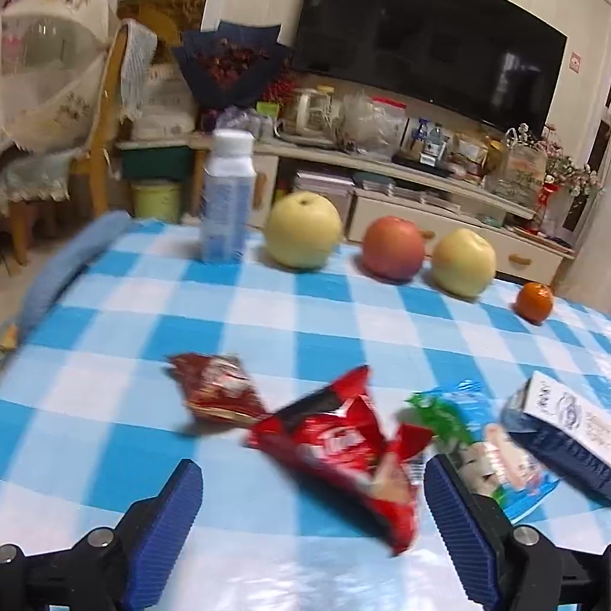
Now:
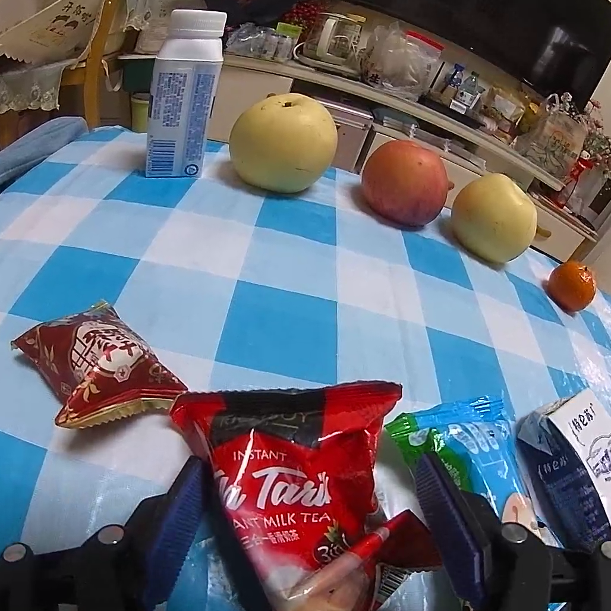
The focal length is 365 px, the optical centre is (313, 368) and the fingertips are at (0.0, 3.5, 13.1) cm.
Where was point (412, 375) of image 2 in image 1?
[418, 376]
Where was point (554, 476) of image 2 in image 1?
[543, 443]
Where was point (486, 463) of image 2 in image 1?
[469, 409]
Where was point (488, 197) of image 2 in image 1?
[456, 248]
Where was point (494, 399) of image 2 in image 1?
[474, 381]
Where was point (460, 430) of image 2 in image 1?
[452, 395]
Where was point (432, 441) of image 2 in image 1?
[434, 404]
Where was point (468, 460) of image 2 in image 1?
[456, 408]
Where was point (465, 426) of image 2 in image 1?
[455, 394]
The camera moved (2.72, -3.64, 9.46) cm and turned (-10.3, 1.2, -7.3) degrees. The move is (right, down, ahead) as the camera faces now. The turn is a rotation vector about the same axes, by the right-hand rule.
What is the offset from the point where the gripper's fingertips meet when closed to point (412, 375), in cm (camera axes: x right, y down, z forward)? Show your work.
Match in image 1: (418, 376)
Lens distortion: small
Corrected for the turn = (418, 376) rotated by (10.3, -1.2, 7.3) degrees = (413, 323)
Parallax in y = 323 - 375 = -52 px
Pixels from centre = 323 - 368 = -45 px
Depth = (focal length * move down - pixels from centre * move ahead) / parallax = (365 * (-3.64) - (-45) * 9.46) / (-52) = (-1328.6 - (-425.7)) / (-52) = -902.9 / (-52) = 17.4 cm
Right of the camera = (x - centre x) * depth / focal length = (412 - 313) * 17.4 / 365 = 4.7 cm
Down from the camera = (y - centre y) * depth / focal length = (375 - 368) * 17.4 / 365 = 0.3 cm
Offset = (right, down, depth) - fingertips = (4.7, 0.3, 17.4) - (0.0, 3.5, 13.1) = (4.7, -3.2, 4.3) cm
Would closing now pinch that exact spot? no
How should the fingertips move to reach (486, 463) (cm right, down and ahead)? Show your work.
Match in image 1: (469, 409)
Lens distortion: noticeable, but triangulation still works here
Corrected for the turn = (469, 409) rotated by (10.3, -1.2, 7.3) degrees = (457, 362)
Parallax in y = 362 - 463 = -101 px
Pixels from centre = 362 - 368 = -6 px
Depth = (focal length * move down - pixels from centre * move ahead) / parallax = (365 * (-3.64) - (-6) * 9.46) / (-101) = (-1328.6 - (-56.76)) / (-101) = -1271.84 / (-101) = 12.6 cm
Right of the camera: about 6.7 cm
Down from the camera: about 3.7 cm
Offset = (right, down, depth) - fingertips = (6.7, 3.7, 12.6) - (0.0, 3.5, 13.1) = (6.7, 0.2, -0.5) cm
Would closing now pinch that exact spot? no
